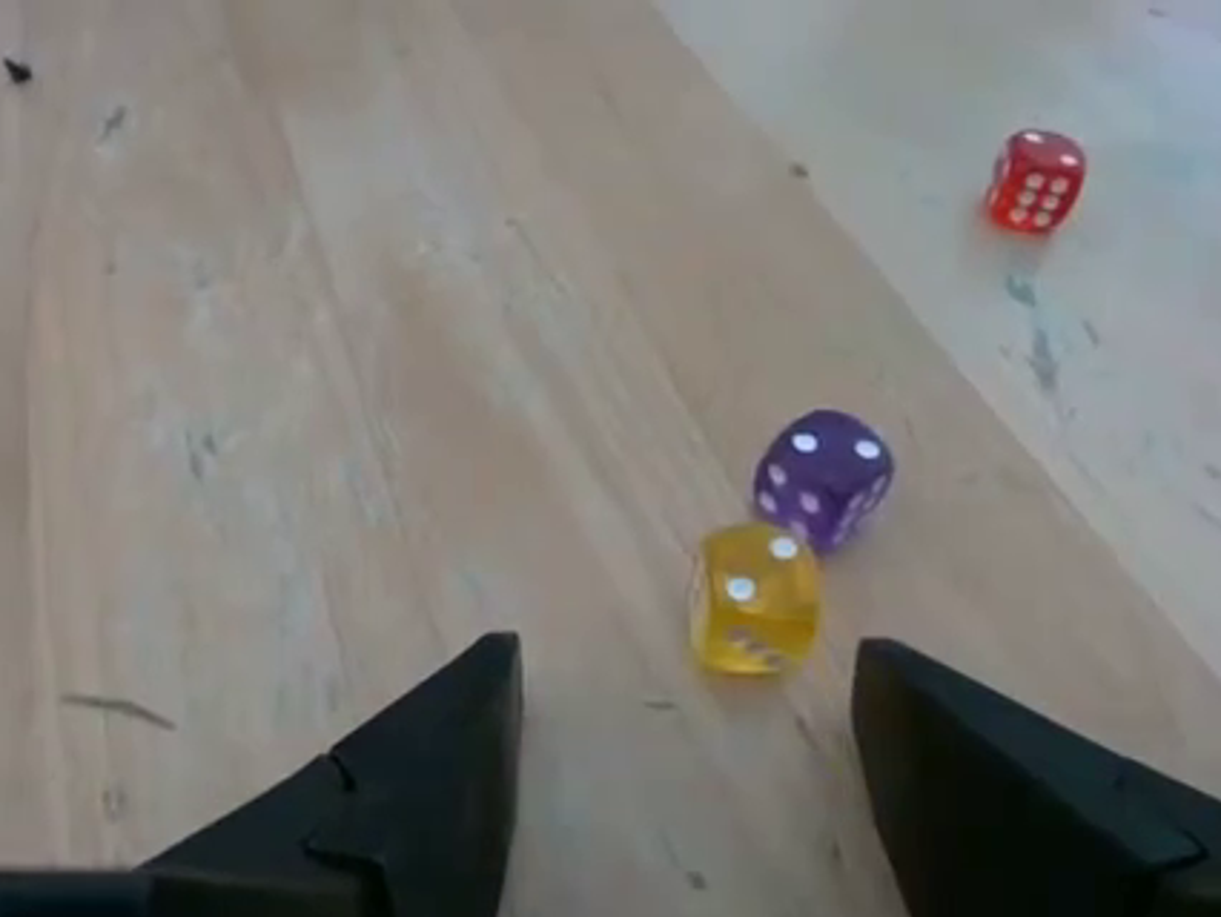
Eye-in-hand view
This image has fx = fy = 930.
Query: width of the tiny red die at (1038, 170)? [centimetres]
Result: My estimate is 1.5 centimetres.
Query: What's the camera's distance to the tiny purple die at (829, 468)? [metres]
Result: It's about 0.117 metres away.
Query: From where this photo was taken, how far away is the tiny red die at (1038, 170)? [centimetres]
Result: Roughly 16.3 centimetres.
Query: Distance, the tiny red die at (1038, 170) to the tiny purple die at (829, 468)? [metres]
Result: Close to 0.088 metres.
